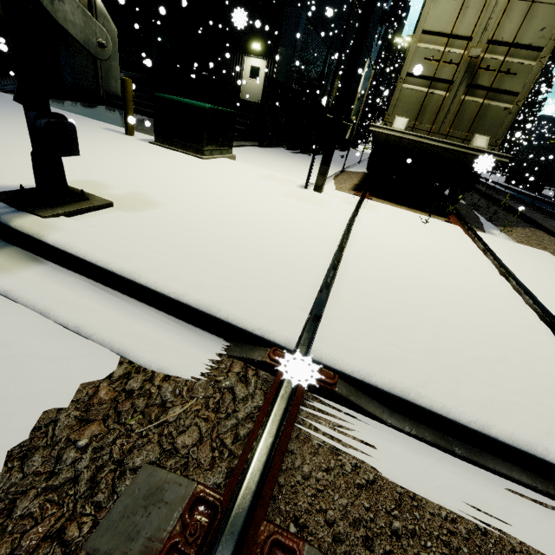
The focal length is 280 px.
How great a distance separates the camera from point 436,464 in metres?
1.45

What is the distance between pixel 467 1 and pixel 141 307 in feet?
25.7

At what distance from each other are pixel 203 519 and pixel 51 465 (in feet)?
2.30

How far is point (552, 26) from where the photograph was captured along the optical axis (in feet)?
16.5

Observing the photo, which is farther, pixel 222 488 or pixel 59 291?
pixel 59 291

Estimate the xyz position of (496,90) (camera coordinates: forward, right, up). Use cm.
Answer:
(562, 444, 379)

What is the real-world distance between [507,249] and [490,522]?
5.07 meters

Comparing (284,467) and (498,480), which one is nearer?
(284,467)

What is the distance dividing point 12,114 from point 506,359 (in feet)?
30.9

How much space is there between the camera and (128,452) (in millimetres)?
1212

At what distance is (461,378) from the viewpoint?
172 centimetres

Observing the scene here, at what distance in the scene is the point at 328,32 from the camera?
1123 inches

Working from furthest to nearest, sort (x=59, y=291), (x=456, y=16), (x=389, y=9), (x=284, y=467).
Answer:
(x=389, y=9) → (x=456, y=16) → (x=59, y=291) → (x=284, y=467)

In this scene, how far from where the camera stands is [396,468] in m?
1.39

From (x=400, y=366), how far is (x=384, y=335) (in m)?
0.33

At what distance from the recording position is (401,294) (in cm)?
260

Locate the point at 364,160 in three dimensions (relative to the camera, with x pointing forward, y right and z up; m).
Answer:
(17.28, 5.43, 7.26)

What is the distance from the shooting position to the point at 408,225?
16.1 ft

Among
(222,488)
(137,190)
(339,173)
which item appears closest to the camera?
(222,488)

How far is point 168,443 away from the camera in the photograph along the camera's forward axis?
1256 mm

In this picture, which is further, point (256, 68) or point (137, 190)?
point (256, 68)

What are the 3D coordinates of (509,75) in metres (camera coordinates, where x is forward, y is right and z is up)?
(5.46, 4.57, 3.97)

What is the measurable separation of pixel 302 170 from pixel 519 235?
5.90 metres
